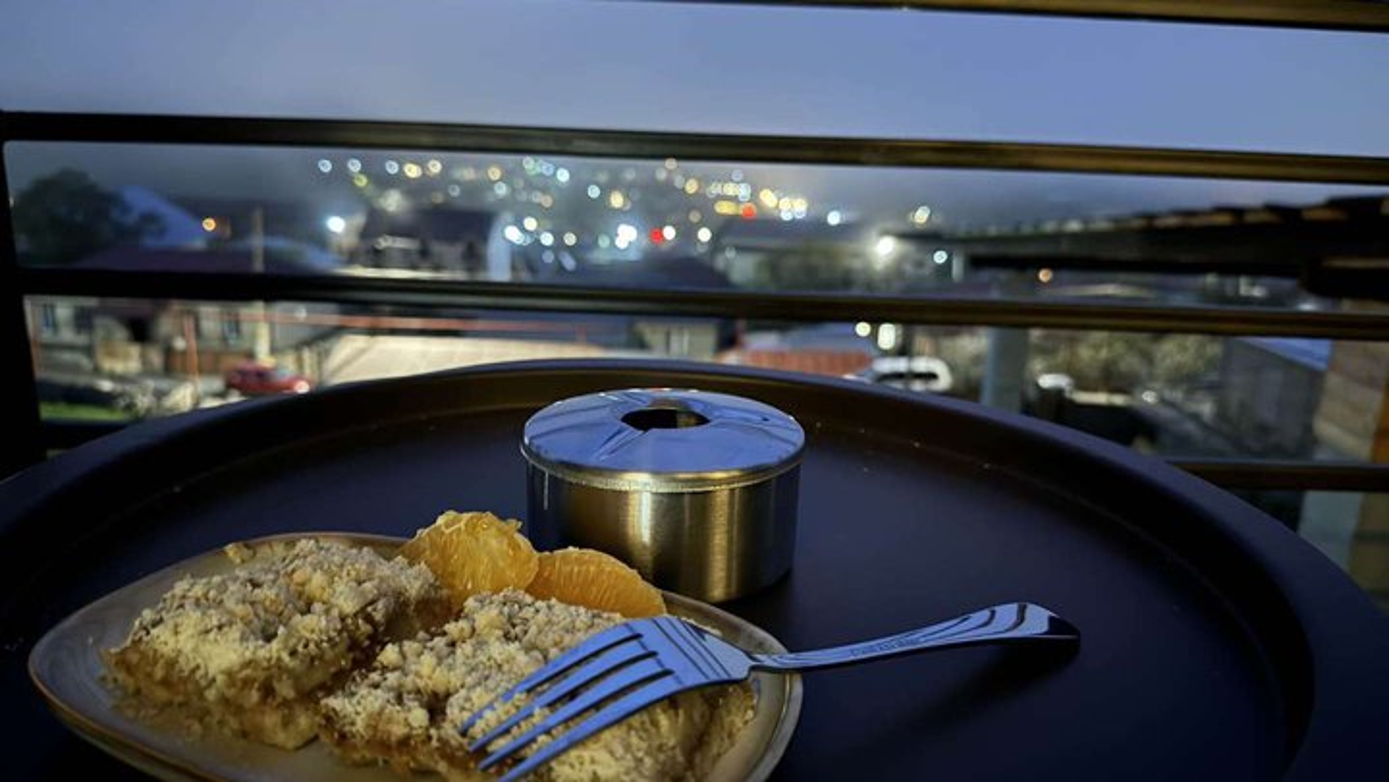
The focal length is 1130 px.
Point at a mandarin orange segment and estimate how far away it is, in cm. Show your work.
Pixel: (595, 584)
Edge pixels: (541, 568), (664, 601)
Apparent span = sqrt((664 - 541)^2 + (601 - 568)^2) = 127 px
Real span ≈ 3.7 cm
Depth = focal length * real span / apparent span = 1130 * 3.7 / 127 = 32.9 cm
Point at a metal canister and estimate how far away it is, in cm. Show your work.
Pixel: (670, 485)
Edge pixels: (521, 446), (795, 516)
Apparent span = sqrt((795 - 521)^2 + (516 - 446)^2) = 283 px
Real span ≈ 9.1 cm
Depth = focal length * real span / apparent span = 1130 * 9.1 / 283 = 36.3 cm
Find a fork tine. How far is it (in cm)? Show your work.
Pixel: (581, 707)
Edge pixels: (479, 767), (658, 663)
Apparent span = sqrt((658 - 479)^2 + (767 - 663)^2) = 207 px
Real span ≈ 4.8 cm
Depth = focal length * real span / apparent span = 1130 * 4.8 / 207 = 26.2 cm
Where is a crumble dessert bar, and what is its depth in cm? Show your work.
Pixel: (271, 636)
Edge pixels: (116, 682), (436, 582)
Apparent span = sqrt((436 - 116)^2 + (682 - 582)^2) = 335 px
Real span ≈ 8.5 cm
Depth = focal length * real span / apparent span = 1130 * 8.5 / 335 = 28.7 cm
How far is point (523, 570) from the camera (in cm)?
33.3
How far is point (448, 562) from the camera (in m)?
0.34
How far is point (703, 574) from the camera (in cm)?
36.2
